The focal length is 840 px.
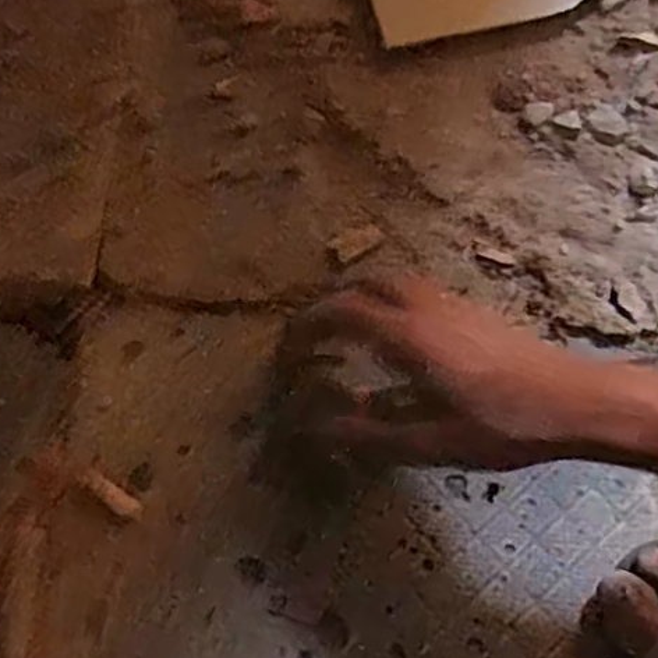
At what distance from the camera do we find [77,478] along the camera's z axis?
0.535 meters

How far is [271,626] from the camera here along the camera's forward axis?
520 millimetres

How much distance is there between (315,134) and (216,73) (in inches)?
3.55

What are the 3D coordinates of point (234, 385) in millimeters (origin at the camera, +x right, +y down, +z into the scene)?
(-63, 37, 553)

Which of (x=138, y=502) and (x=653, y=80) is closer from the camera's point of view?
(x=138, y=502)

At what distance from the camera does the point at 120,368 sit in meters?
0.557

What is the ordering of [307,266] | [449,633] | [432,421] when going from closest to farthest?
1. [432,421]
2. [449,633]
3. [307,266]

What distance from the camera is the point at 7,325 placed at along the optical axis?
0.575 metres

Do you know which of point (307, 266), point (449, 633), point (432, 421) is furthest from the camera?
point (307, 266)

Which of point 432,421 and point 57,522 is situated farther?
point 57,522

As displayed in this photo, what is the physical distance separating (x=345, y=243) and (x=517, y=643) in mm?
284

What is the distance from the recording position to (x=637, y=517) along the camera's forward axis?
0.545m

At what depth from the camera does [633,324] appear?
575 mm

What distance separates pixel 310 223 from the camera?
59.5cm

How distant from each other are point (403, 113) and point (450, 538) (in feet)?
0.987

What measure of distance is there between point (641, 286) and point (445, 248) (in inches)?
5.35

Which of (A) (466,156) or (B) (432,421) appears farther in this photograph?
(A) (466,156)

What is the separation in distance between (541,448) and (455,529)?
6.27 inches

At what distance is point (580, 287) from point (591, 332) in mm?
32

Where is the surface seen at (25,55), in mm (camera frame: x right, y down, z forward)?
(-231, -209, 622)

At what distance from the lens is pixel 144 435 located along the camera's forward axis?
0.545m

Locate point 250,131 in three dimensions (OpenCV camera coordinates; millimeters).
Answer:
(-58, -145, 609)

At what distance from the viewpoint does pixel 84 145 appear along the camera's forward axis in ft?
1.992
